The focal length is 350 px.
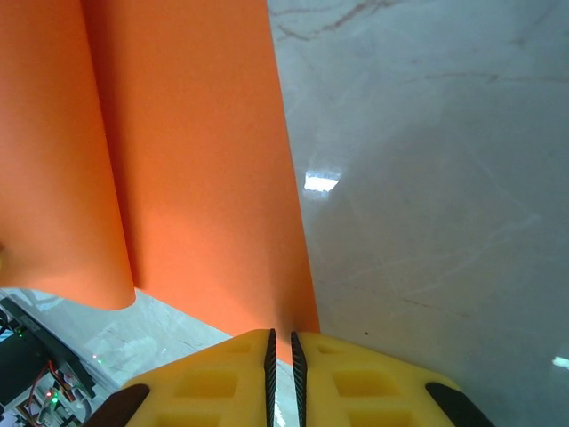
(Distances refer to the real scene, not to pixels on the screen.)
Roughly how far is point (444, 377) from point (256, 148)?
5.7 centimetres

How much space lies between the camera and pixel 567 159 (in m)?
0.039

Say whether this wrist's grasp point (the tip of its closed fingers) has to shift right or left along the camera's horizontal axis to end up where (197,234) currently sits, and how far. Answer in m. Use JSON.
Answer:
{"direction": "left", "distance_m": 0.023}

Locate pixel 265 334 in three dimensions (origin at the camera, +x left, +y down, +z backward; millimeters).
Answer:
(4, 29, -85)

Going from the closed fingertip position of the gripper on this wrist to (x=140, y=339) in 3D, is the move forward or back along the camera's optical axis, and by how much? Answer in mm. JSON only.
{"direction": "forward", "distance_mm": 89}

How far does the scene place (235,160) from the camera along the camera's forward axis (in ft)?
0.232

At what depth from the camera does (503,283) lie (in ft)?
0.168

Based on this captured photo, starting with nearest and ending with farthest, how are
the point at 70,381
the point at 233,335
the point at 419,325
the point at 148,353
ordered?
the point at 419,325 → the point at 233,335 → the point at 148,353 → the point at 70,381

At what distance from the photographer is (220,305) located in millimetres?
107

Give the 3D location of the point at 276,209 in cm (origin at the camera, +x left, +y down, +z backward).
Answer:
(0.1, -0.1, -7.1)

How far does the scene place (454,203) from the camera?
49mm

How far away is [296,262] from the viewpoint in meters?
0.076

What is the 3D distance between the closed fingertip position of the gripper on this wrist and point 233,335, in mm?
27

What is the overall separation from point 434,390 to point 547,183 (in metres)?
0.040

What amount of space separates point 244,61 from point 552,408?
0.076 meters

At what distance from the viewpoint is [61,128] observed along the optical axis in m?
0.080

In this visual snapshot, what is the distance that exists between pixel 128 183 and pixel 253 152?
2.03 inches

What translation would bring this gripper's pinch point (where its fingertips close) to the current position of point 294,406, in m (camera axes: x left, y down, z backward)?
(-0.003, 0.028, -0.022)

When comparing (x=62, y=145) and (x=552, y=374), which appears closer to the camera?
(x=552, y=374)

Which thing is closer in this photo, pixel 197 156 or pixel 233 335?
pixel 197 156

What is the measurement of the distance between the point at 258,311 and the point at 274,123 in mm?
56

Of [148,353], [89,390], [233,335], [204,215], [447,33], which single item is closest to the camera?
[447,33]

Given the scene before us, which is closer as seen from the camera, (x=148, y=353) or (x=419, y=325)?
(x=419, y=325)

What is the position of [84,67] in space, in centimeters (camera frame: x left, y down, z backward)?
(4.4, -3.3, -7.8)

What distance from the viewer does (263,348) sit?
0.254ft

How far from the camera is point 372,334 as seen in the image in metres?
0.074
